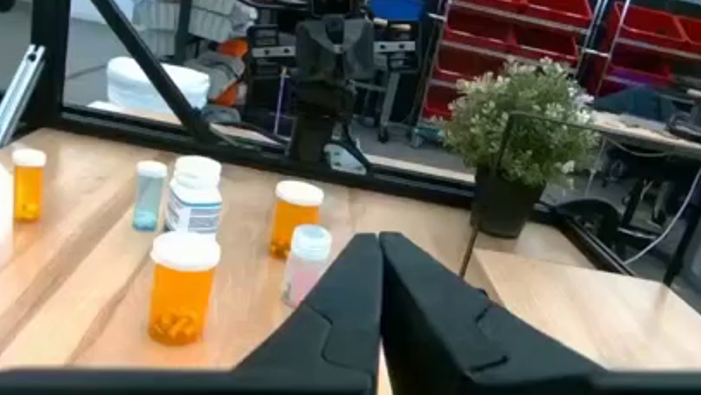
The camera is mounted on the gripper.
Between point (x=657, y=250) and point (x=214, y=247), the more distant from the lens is point (x=657, y=250).
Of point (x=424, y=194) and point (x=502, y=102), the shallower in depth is point (x=502, y=102).
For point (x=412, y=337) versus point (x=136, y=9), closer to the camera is point (x=412, y=337).
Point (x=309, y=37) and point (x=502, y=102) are 0.23 m apart.
